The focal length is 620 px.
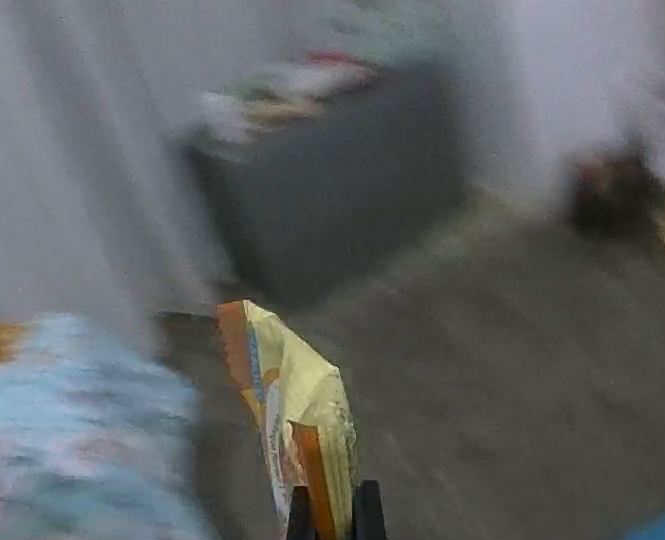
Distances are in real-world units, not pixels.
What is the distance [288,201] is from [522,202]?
61.9 cm

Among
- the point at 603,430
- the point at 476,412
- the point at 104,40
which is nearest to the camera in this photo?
the point at 603,430

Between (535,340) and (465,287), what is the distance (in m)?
0.238

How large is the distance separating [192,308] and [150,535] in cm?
112.2

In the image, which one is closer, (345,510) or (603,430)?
(345,510)

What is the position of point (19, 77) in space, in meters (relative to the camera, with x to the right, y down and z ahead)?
(-0.588, -0.384, 1.032)

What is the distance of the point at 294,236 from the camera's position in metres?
1.286

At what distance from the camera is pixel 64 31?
42.56 inches

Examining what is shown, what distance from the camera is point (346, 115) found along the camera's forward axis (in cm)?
125.0

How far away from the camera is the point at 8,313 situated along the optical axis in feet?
3.980

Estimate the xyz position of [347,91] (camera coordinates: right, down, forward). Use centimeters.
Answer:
(3.2, -38.9, 130.4)

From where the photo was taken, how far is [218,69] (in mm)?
1406

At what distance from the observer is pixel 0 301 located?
1.197 m

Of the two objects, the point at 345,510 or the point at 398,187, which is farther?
the point at 398,187

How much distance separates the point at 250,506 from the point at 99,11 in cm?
100.8

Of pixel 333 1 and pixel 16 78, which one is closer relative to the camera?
pixel 16 78

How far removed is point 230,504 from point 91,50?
90.0 centimetres

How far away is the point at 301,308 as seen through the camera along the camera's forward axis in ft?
4.454

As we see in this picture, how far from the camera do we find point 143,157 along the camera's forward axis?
1248mm

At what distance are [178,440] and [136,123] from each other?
0.800 m

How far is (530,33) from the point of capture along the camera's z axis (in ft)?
4.239

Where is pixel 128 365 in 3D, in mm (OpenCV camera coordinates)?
(-231, 104, 667)

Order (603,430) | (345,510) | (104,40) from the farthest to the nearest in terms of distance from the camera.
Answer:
(104,40), (603,430), (345,510)
